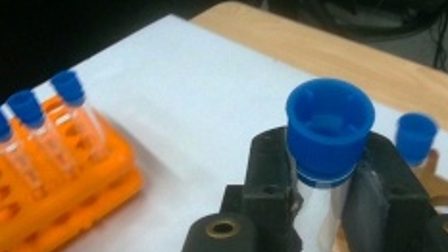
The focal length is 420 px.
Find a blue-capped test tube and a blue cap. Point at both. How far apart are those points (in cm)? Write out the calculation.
Blue-capped test tube: pixel (24, 102), depth ~ 24.4 cm
Blue cap: pixel (329, 108), depth ~ 7.1 cm
Offset across the image ~ 15.8 cm
Depth offset = 24.4 - 7.1 = 17.3 cm
Straight-line distance = sqrt(offset across the image**2 + depth offset**2) = sqrt(15.8**2 + 17.3**2) = 23.4 cm
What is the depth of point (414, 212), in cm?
7.1
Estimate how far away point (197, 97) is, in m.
0.420
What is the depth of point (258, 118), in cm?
38.3
